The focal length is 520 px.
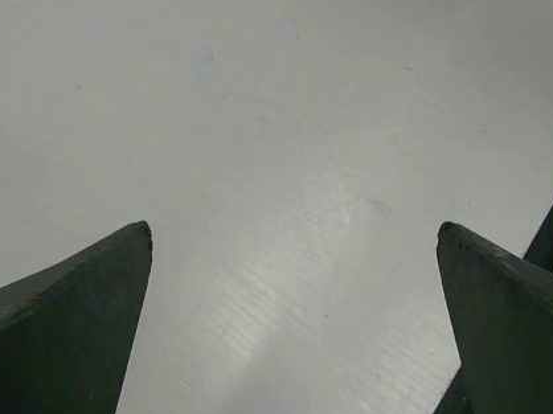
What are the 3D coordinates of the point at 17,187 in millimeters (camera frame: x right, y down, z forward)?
(-182, -14, 372)

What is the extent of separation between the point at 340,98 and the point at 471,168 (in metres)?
0.12

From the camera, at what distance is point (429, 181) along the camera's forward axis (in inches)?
16.52

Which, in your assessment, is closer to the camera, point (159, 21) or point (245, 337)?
point (245, 337)

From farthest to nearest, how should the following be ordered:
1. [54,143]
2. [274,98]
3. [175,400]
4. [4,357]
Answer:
[274,98] > [54,143] > [175,400] > [4,357]

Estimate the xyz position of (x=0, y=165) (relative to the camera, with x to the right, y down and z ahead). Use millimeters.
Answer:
(-196, -30, 374)

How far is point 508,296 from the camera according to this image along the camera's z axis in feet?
0.33

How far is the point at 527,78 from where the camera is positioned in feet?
1.52

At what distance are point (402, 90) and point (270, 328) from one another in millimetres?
229

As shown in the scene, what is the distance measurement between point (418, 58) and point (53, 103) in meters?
0.31

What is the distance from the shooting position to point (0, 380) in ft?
0.26

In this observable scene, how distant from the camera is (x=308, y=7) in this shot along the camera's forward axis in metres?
0.45

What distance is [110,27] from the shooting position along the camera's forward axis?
41.8cm

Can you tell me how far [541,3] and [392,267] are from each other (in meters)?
0.32

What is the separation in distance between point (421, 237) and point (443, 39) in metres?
0.19

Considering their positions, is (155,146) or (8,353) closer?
(8,353)

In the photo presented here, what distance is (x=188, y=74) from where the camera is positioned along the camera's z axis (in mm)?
416

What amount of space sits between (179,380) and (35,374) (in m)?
0.28

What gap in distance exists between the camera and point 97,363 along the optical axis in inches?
4.51

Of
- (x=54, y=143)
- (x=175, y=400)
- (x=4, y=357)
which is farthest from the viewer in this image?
(x=54, y=143)

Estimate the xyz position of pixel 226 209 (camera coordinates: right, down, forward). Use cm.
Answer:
(-3.6, 0.1, 38.9)

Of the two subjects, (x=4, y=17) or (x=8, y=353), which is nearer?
(x=8, y=353)

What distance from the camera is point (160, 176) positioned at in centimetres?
38.9
